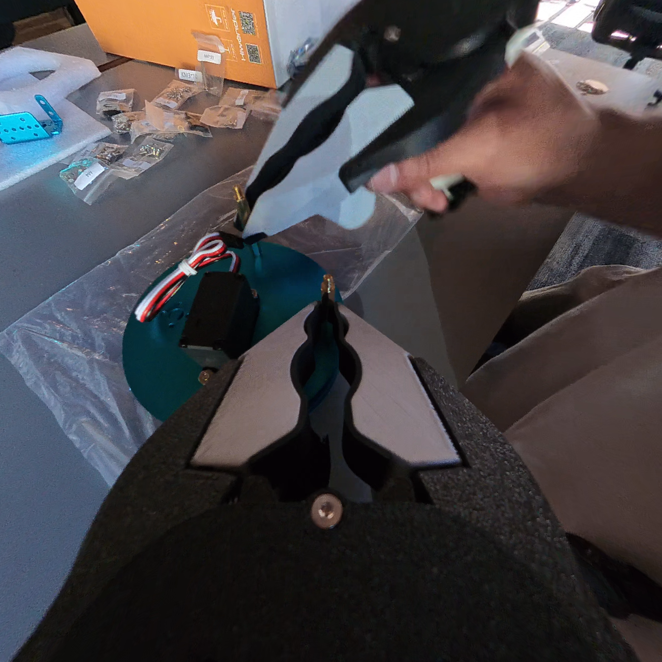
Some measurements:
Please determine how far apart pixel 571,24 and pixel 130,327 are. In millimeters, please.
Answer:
3841 mm
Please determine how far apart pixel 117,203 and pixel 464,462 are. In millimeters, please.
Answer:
335 mm
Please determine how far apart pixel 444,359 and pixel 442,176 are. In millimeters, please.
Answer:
112 mm
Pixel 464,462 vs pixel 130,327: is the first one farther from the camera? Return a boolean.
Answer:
False
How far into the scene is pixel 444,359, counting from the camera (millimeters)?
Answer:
189 mm
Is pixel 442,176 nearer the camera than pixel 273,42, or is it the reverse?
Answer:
Pixel 442,176
